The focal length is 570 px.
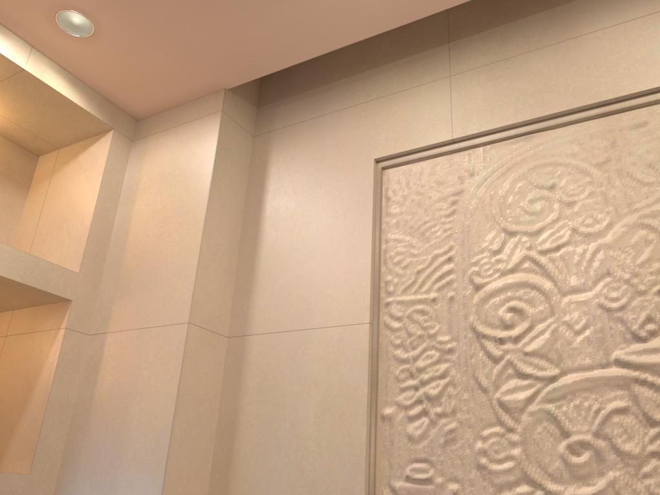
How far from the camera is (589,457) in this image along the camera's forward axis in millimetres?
1031

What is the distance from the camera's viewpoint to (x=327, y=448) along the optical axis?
4.16 feet

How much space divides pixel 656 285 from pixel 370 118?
82cm

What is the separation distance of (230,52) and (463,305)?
92cm

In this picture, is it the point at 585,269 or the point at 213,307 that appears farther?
the point at 213,307

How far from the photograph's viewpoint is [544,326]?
3.79 feet

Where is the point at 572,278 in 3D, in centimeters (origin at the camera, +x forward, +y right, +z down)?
(117, 49, 6)

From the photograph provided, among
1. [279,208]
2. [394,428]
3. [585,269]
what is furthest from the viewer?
[279,208]

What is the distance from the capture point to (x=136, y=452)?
134 centimetres

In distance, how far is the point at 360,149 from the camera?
1543 millimetres

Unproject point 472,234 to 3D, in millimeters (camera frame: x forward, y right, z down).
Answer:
(1313, 328, -30)

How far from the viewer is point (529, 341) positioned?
116 centimetres

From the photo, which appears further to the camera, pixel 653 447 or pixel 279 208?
pixel 279 208

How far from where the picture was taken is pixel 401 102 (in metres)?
1.53

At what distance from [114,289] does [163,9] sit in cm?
76

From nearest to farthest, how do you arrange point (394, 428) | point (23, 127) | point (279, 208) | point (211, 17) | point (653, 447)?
1. point (653, 447)
2. point (394, 428)
3. point (211, 17)
4. point (279, 208)
5. point (23, 127)

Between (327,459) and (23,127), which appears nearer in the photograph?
(327,459)

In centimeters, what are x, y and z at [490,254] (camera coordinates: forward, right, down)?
(127, 36, 2)

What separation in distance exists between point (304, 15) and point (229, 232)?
23.9 inches

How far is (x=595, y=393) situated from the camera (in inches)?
42.1

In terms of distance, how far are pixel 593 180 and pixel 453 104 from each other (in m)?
0.40

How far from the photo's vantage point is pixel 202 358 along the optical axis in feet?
4.71

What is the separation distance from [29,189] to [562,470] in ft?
5.85
